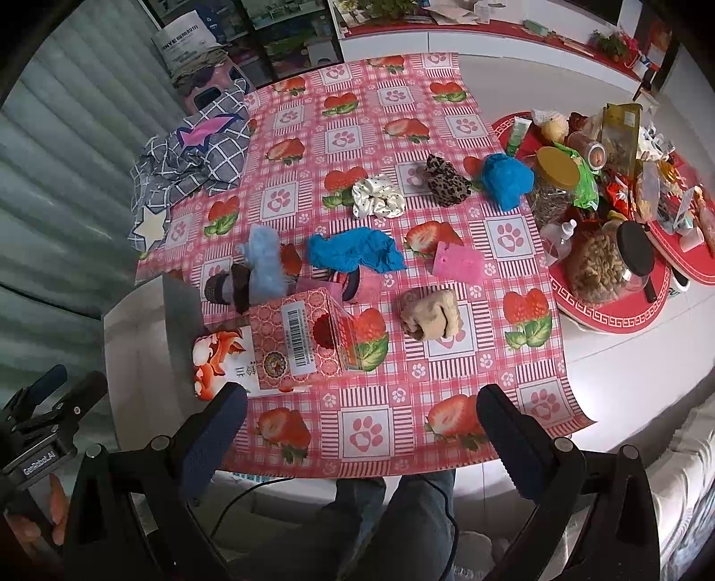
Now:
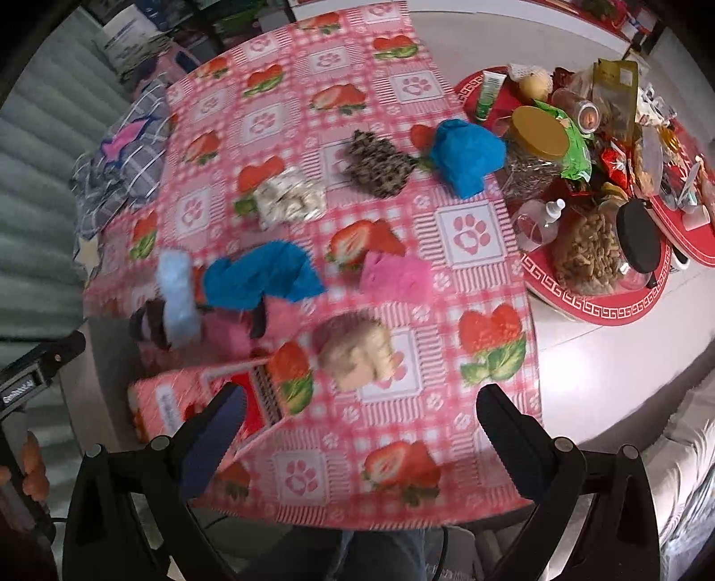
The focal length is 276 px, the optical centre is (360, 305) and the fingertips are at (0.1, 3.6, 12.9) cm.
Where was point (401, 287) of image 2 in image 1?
[462, 269]
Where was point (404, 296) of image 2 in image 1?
[464, 276]
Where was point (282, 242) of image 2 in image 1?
[370, 229]
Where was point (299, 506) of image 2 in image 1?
[362, 461]
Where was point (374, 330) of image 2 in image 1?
[447, 294]
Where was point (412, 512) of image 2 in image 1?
[473, 455]
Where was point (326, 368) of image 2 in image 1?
[405, 325]
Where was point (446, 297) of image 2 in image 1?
[493, 281]
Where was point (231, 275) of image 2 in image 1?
[333, 244]
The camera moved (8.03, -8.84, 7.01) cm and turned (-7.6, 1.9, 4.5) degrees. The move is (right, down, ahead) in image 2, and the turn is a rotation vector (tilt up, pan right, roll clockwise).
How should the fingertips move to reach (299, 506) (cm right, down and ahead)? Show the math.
Same point in image 1: (362, 461)
Lens distortion: too large to triangulate
Depth ≈ 26.5 cm
Right of the camera ≈ -7.4 cm
Down from the camera ≈ 24.5 cm
From the fingertips = (right, down, depth) - fingertips = (-7.4, 24.5, 26.5) - (0.1, 3.6, 12.9) = (-7.5, 20.9, 13.6) cm
Between the fingers? no
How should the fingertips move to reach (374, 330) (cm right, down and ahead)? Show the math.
Same point in image 1: (447, 294)
Lens distortion: small
Without the rotation = (447, 294) rotated by (7.6, -1.9, -4.5) degrees = (436, 251)
Parallax in y = 251 - 330 = -79 px
Pixels from centre = 251 - 305 = -54 px
Depth = (focal length * move down - pixels from centre * move ahead) / parallax = (276 * (-8.84) - (-54) * 7.01) / (-79) = (-2439.84 - (-378.54)) / (-79) = -2061.3 / (-79) = 26.1 cm
Right of the camera = (x - centre x) * depth / focal length = (374 - 360) * 26.1 / 276 = 1.3 cm
Down from the camera = (y - centre y) * depth / focal length = (330 - 305) * 26.1 / 276 = 2.4 cm
From the fingertips = (right, down, depth) - fingertips = (1.3, 2.4, 26.1) - (0.1, 3.6, 12.9) = (1.2, -1.2, 13.2) cm
Between the fingers? no
